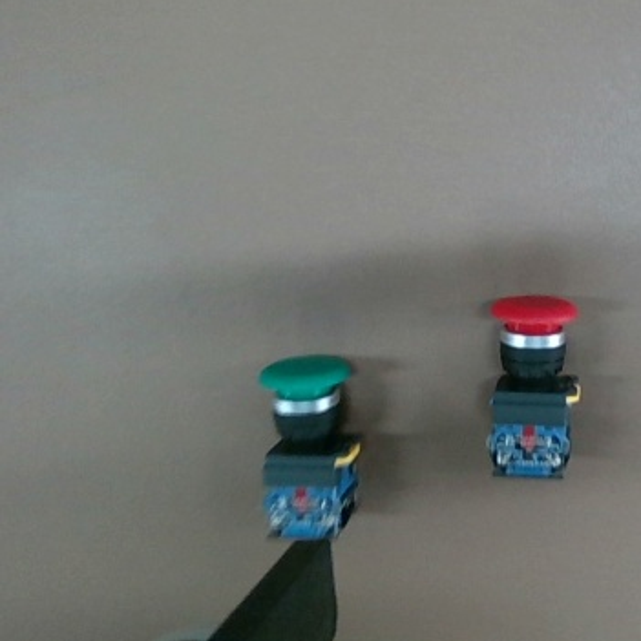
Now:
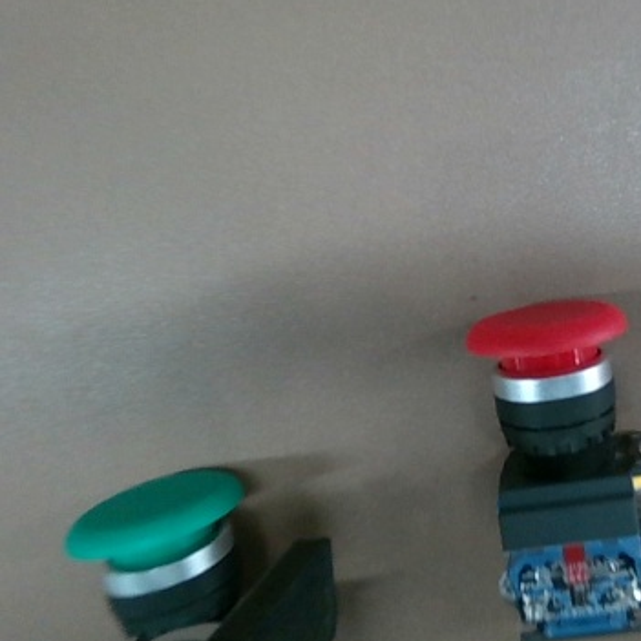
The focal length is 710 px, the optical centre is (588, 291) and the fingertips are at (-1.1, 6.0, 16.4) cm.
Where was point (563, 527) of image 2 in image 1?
[525, 416]
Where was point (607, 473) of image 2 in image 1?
[553, 391]
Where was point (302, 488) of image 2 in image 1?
[378, 377]
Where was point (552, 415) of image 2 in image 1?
[529, 356]
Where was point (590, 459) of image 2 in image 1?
[546, 382]
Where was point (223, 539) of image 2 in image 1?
[335, 396]
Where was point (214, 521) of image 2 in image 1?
[333, 384]
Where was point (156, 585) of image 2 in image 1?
[299, 410]
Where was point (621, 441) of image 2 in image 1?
[564, 378]
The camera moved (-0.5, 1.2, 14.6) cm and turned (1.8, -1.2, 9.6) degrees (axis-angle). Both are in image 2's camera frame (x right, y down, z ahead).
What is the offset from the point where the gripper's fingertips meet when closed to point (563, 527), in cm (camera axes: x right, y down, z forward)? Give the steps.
Same point in image 1: (525, 416)
Lens distortion: small
Corrected for the turn = (525, 416) rotated by (-1.8, 1.2, -9.6) degrees = (563, 446)
Parallax in y = 446 − 527 = -81 px
Pixels from centre = 446 − 291 = 155 px
Depth = (focal length × move down − pixels from centre × move ahead) ÷ parallax = (710 × 1.2 − 155 × 14.6) ÷ (-81) = (852 − 2263) ÷ (-81) = -1411 ÷ (-81) = 17.4 cm
Right of the camera = (x − centre x) × depth ÷ focal length = (563 − 588) × 17.4 ÷ 710 = -0.6 cm
Down from the camera = (y − centre y) × depth ÷ focal length = (527 − 291) × 17.4 ÷ 710 = 5.8 cm
From the fingertips = (right, down, depth) − fingertips = (-0.6, 5.8, 17.4) − (-1.1, 6.0, 16.4) = (0.5, -0.2, 1.0) cm
Between the fingers? maybe
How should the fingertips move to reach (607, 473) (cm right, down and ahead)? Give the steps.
Same point in image 1: (553, 391)
Lens distortion: small
Corrected for the turn = (553, 391) rotated by (-1.8, 1.2, -9.6) degrees = (587, 417)
Parallax in y = 417 − 473 = -56 px
Pixels from centre = 417 − 291 = 126 px
Depth = (focal length × move down − pixels from centre × move ahead) ÷ parallax = (710 × 1.2 − 126 × 14.6) ÷ (-56) = (852 − 1839.6) ÷ (-56) = -987.6 ÷ (-56) = 17.6 cm
Right of the camera = (x − centre x) × depth ÷ focal length = (607 − 588) × 17.6 ÷ 710 = 0.5 cm
Down from the camera = (y − centre y) × depth ÷ focal length = (473 − 291) × 17.6 ÷ 710 = 4.5 cm
From the fingertips = (right, down, depth) − fingertips = (0.5, 4.5, 17.6) − (-1.1, 6.0, 16.4) = (1.6, -1.5, 1.2) cm
Between the fingers? maybe
